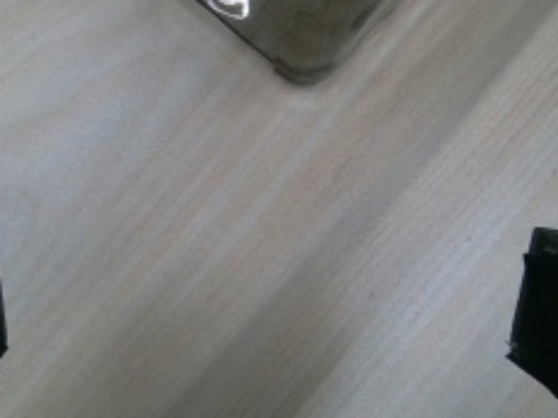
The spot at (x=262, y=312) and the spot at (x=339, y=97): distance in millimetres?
66 mm
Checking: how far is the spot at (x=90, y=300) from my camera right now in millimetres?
132 mm
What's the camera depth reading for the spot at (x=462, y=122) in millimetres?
162 mm
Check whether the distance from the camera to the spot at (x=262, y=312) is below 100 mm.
No
